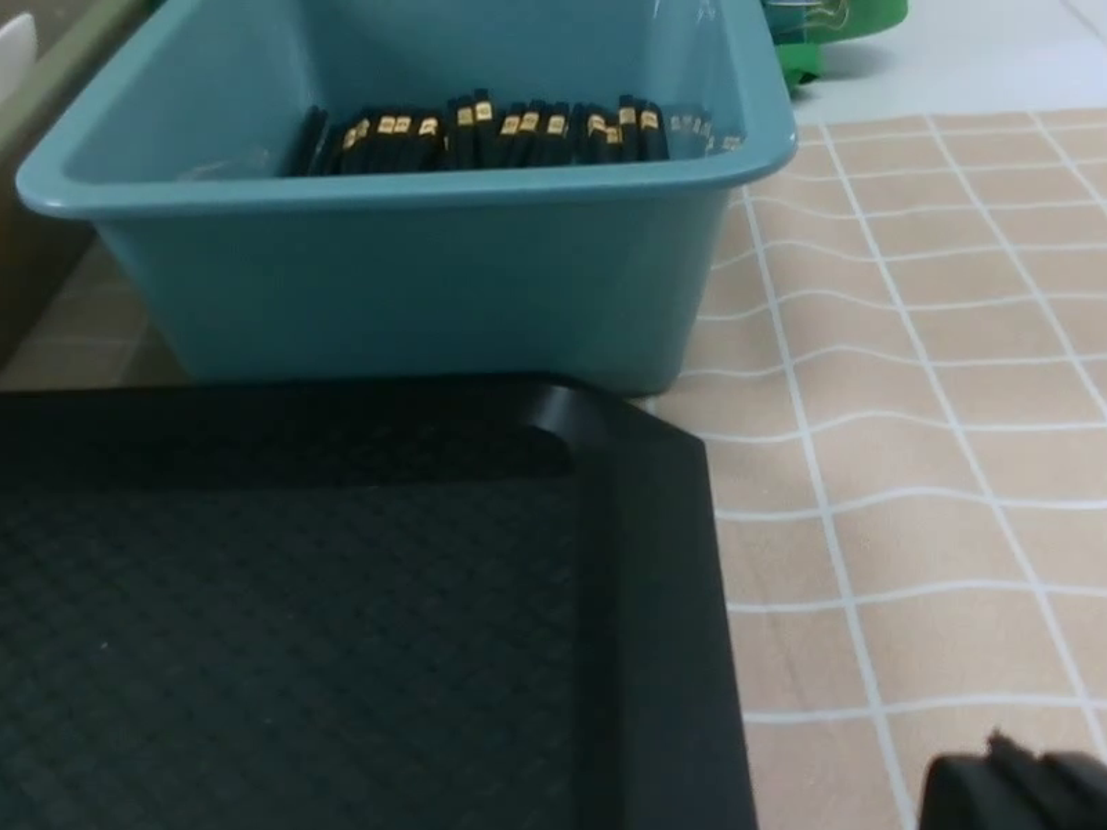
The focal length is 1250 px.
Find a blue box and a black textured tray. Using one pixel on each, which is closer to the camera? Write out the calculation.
Blue box: at (419, 275), depth ≈ 37.6 cm
Black textured tray: at (127, 689), depth ≈ 31.9 cm
Compare the depths: 31.9 < 37.6
Closer: black textured tray
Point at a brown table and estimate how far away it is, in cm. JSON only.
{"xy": [1093, 484], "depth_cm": 37.1}
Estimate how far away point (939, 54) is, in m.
0.656
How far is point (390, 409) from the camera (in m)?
0.401
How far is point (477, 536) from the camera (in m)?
0.364
